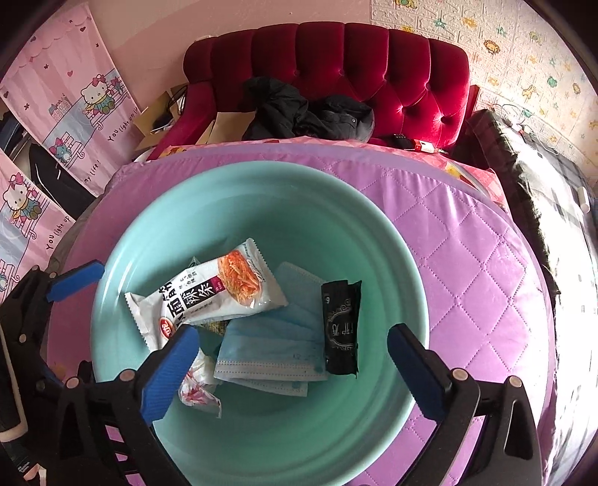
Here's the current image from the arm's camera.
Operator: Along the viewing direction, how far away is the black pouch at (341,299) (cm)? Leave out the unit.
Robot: 17.3
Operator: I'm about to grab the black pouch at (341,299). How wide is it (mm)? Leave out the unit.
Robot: 26
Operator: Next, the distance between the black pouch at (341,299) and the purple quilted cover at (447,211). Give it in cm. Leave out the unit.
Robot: 19.7
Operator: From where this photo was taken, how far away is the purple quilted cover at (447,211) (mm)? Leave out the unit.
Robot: 243
